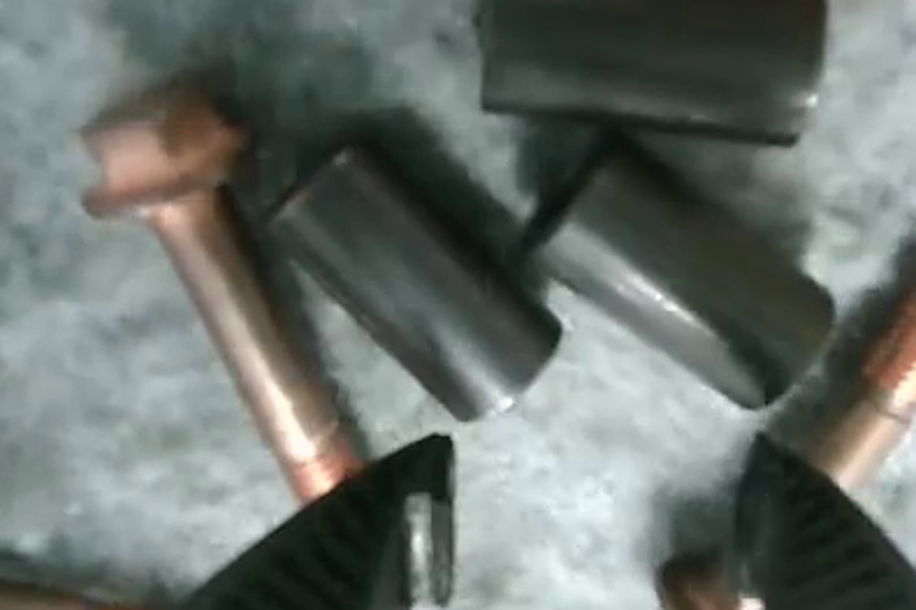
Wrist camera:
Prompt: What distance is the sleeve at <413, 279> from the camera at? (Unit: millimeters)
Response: ~116 millimeters

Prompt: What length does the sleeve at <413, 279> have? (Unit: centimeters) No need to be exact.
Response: ~3 centimeters

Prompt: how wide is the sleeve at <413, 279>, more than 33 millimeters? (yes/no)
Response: No

